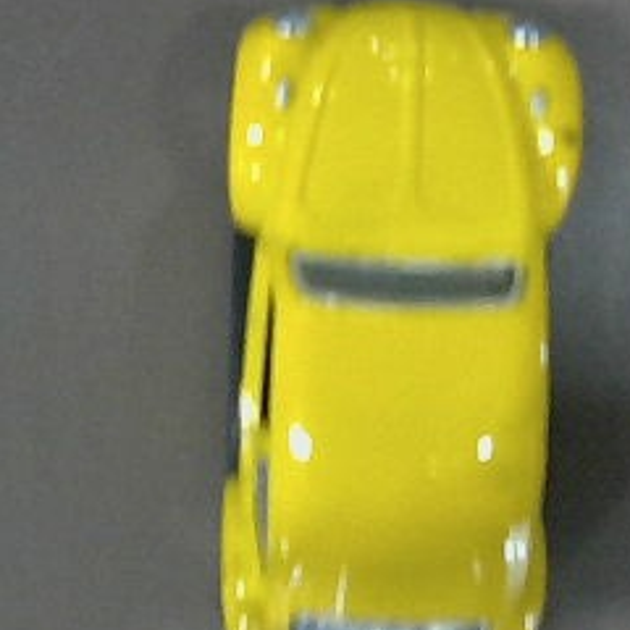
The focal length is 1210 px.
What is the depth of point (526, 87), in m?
0.162
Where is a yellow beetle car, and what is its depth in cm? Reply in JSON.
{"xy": [402, 129], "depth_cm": 15.9}
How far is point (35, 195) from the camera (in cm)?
19.1
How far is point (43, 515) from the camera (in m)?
0.199
